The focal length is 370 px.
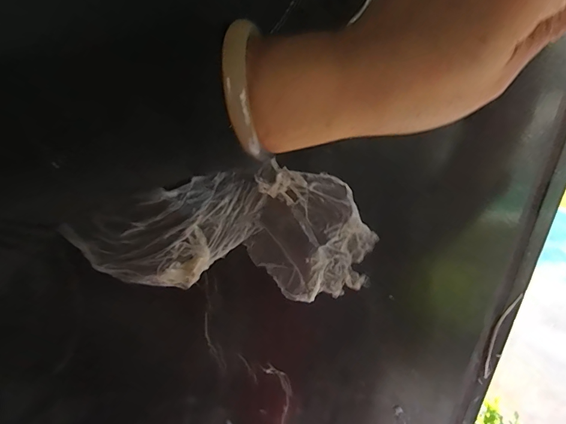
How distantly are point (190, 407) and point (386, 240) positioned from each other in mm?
255

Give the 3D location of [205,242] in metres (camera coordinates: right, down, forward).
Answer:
(-0.055, 0.022, 0.276)

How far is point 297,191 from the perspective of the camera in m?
0.275

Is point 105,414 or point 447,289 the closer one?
point 447,289

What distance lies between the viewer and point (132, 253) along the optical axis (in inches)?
10.67

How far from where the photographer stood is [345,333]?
356mm

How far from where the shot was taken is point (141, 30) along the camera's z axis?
0.388m

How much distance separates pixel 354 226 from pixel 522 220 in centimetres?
15.1

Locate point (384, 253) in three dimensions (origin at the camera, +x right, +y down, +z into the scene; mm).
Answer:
(90, 37, 320)

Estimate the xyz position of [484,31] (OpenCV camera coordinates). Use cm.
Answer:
(7.8, -7.0, 13.6)

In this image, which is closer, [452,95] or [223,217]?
[452,95]

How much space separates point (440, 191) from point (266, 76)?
19.8 centimetres

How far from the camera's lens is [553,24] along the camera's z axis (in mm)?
153

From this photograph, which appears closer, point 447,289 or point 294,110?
point 294,110

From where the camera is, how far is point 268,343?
35.5cm

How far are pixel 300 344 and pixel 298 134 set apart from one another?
0.808 ft

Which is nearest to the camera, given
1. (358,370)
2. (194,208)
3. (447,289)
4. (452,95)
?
(452,95)

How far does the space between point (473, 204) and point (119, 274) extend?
0.283 meters

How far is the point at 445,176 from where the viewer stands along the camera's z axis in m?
0.293

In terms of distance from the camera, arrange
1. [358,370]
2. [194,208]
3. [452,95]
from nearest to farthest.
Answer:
[452,95] → [194,208] → [358,370]

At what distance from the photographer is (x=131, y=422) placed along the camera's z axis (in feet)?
1.225

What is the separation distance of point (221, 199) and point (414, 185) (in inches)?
6.14

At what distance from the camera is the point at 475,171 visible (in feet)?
0.950
